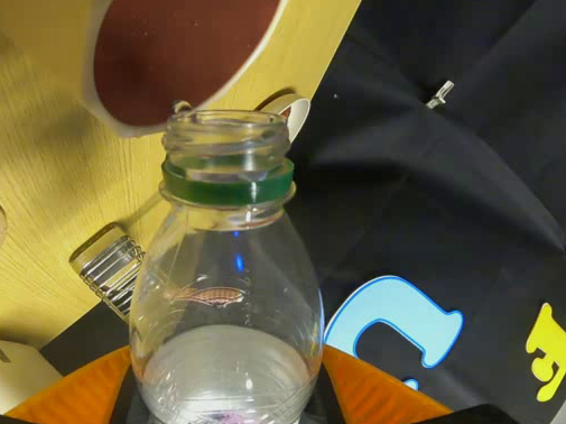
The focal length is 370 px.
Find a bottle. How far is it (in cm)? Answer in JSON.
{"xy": [228, 291], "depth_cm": 8.9}
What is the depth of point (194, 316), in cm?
9.0
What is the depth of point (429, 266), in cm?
69.7
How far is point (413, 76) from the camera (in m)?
0.85
